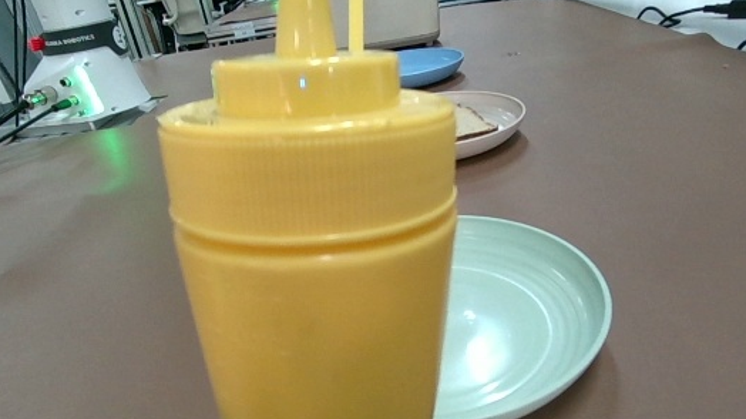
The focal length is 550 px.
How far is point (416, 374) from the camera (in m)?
0.113
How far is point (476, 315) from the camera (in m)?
0.330
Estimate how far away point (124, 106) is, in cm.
96.3
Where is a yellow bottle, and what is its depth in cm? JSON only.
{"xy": [311, 178], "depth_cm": 8.7}
